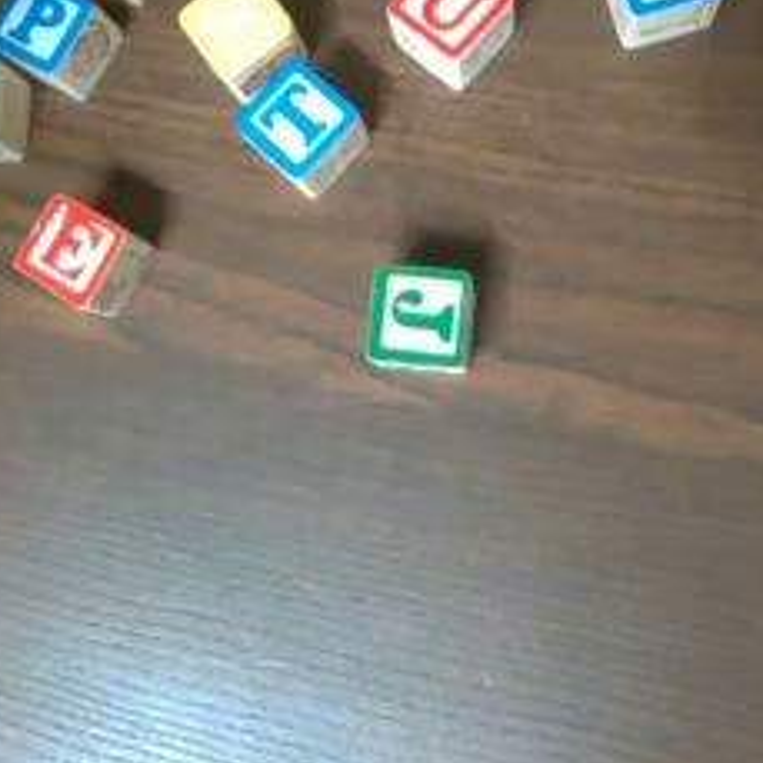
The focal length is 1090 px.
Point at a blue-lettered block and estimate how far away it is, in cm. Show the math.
Position in the image: (58, 38)
Opposite edges: (10, 4), (104, 67)
Apparent size = sqrt((104 - 10)^2 + (67 - 4)^2) = 113 px
Actual size: about 3.8 cm
Distance from the camera = focal length * actual size / apparent size = 1090 * 3.8 / 113 = 36.7 cm
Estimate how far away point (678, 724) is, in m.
0.33
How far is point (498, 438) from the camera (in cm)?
34.9
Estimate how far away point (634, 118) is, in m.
0.36
